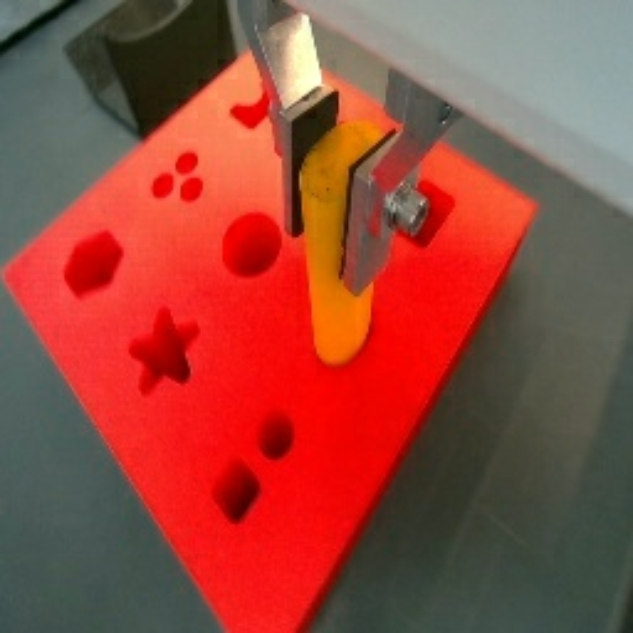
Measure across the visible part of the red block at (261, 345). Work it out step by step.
True size ≈ 23.1 cm
Edges: (51, 225), (412, 432)
Size in pixels = √((412 - 51)² + (432 - 225)²) = 416 px
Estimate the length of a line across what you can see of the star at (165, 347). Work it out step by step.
True size ≈ 3.2 cm
Edges: (131, 357), (193, 340)
Size in pixels = √((193 - 131)² + (357 - 340)²) = 64 px
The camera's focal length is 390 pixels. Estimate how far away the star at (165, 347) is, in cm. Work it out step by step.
Depth = focal length · true size / size in pixels = 390 · 3.2 / 64 = 19.5 cm
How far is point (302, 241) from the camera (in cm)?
22.0
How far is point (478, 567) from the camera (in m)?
0.191
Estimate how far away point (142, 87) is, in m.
0.324
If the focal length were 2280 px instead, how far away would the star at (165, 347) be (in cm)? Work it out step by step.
Depth = focal length · true size / size in pixels = 2280 · 3.2 / 64 = 114.0 cm
